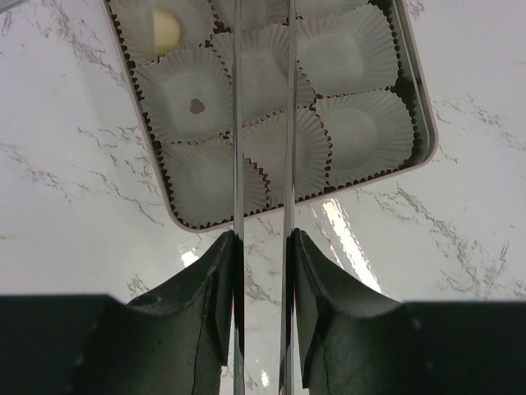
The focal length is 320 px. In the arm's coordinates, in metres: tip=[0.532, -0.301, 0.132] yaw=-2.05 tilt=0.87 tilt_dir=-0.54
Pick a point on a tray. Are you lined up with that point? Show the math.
Tray: pixel (409, 88)
Spot straight below the gripper: (257, 220)
Error right in the picture ≈ 0.107 m
Error up in the picture ≈ 0.094 m
Picture right, in the arm's axes = (cos(yaw), sin(yaw)) = (cos(-2.05), sin(-2.05)) = (-0.461, -0.887)
Picture up, in the arm's axes = (-sin(yaw), cos(yaw)) = (0.887, -0.461)
Move = error right × picture right + error up × picture up = 0.107 × (-0.461, -0.887) + 0.094 × (0.887, -0.461) = (0.034, -0.138) m
New position = tip + move = (0.532, -0.301) + (0.034, -0.138) = (0.566, -0.439) m
Distance to move = √(0.034² + (-0.138)²) = 0.142 m
Lined up (within 0.02 m)? 0.142 ≥ 0.02, so no
